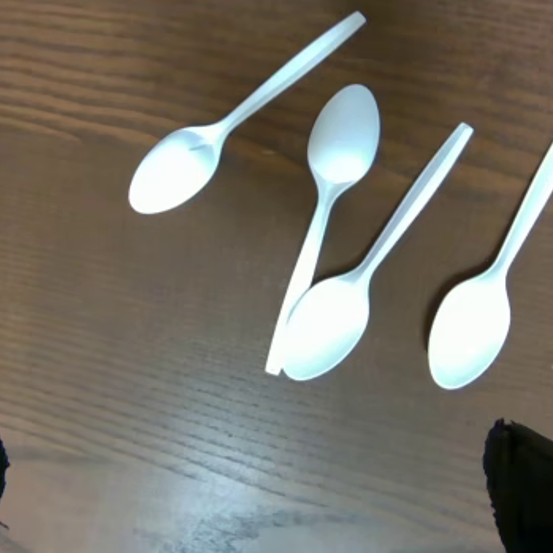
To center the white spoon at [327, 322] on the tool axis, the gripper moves 1.9 inches to the right and 3.0 inches down.
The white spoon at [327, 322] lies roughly 7.4 inches from the fingertips.
